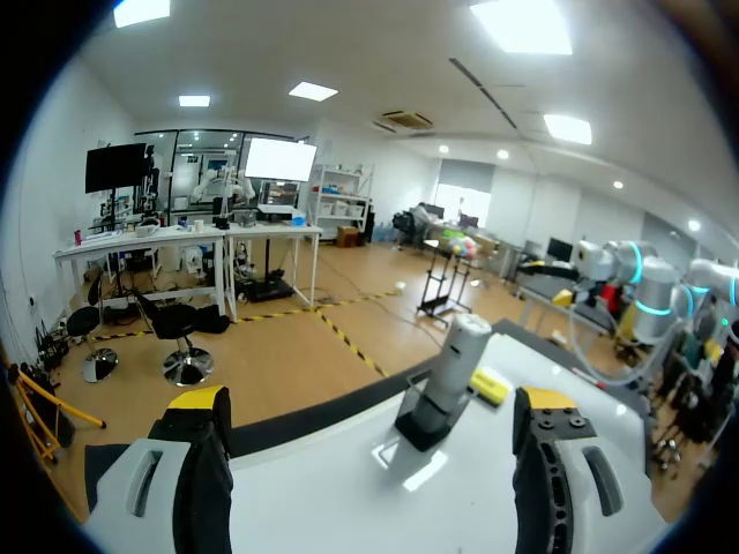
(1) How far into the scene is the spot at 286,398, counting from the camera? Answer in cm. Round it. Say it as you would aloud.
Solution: One hundred twenty-one centimetres.
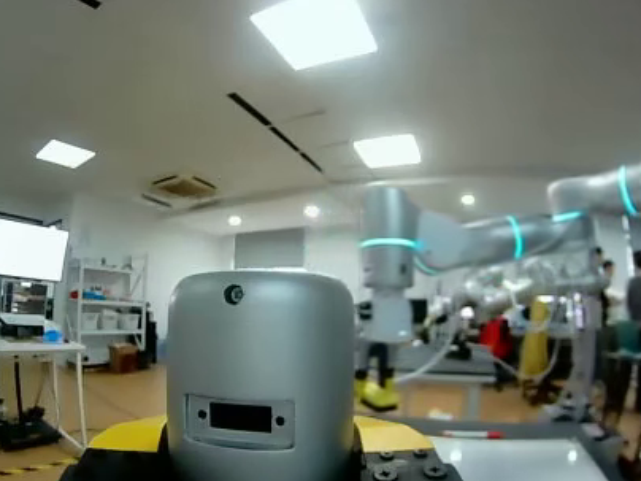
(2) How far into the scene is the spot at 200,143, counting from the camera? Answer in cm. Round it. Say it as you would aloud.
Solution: Three hundred nineteen centimetres.
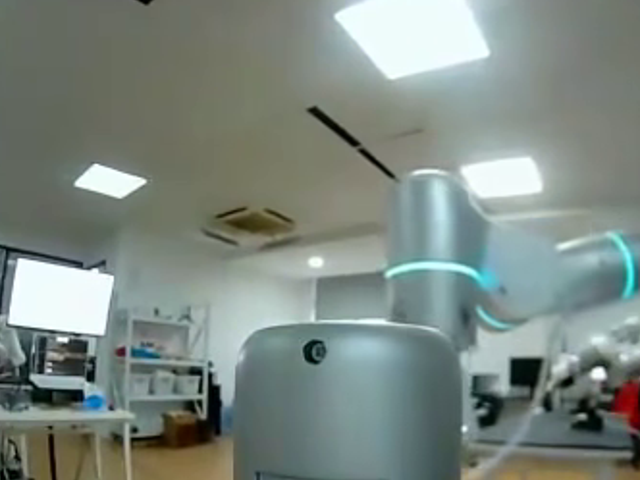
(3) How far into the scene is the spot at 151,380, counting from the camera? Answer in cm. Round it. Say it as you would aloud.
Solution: Four hundred twenty-five centimetres.
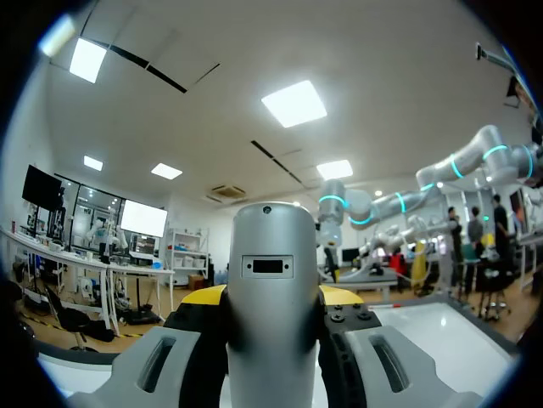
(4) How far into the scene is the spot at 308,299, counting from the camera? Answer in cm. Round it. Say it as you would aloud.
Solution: Eight centimetres.
